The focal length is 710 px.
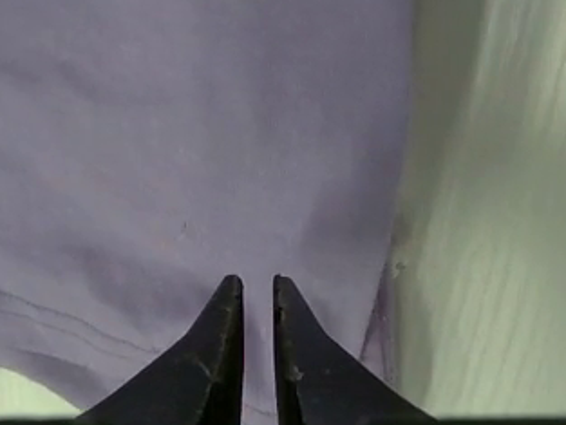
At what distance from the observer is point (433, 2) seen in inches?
6.65

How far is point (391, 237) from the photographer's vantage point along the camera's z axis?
195 mm

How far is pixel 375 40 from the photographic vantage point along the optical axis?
17.2 cm

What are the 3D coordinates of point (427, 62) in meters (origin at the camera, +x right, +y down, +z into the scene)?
(0.036, -0.037, 0.175)

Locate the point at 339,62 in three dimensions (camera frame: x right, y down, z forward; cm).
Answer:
(1.4, -3.7, 17.6)

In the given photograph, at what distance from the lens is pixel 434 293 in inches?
7.82

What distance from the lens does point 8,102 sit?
212 millimetres

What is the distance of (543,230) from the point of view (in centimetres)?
18.3

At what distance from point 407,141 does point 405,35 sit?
1.12 inches

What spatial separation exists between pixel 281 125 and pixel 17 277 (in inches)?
4.59

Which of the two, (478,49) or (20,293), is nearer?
(478,49)

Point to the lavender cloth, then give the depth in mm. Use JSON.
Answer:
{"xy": [87, 29], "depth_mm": 191}

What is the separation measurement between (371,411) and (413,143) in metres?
0.109

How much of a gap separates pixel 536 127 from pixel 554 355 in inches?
2.56

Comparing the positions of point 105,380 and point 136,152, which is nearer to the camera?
point 136,152

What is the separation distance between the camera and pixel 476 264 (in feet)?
0.630

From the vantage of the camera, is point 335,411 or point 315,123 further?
point 315,123

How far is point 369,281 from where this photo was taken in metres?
0.196
